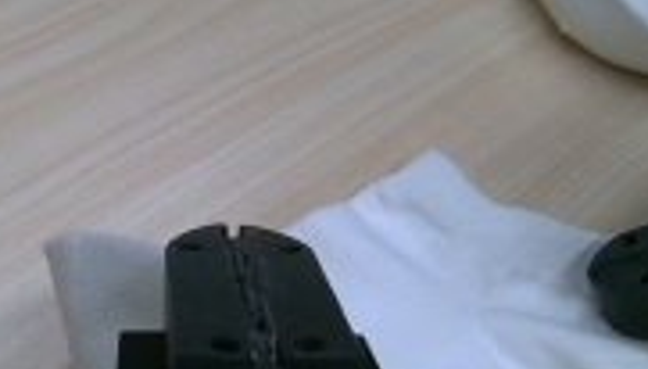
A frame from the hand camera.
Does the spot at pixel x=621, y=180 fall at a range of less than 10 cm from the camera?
no
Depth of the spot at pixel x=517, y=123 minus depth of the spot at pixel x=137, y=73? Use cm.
3.4 cm
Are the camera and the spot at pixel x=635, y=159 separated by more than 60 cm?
no
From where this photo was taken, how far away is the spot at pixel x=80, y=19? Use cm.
22.8 cm
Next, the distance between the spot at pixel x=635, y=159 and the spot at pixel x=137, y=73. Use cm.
15.3 cm
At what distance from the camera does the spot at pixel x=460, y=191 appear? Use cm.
22.3 cm
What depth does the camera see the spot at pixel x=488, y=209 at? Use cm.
22.2 cm
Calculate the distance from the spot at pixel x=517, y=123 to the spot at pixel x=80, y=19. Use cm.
13.6 cm
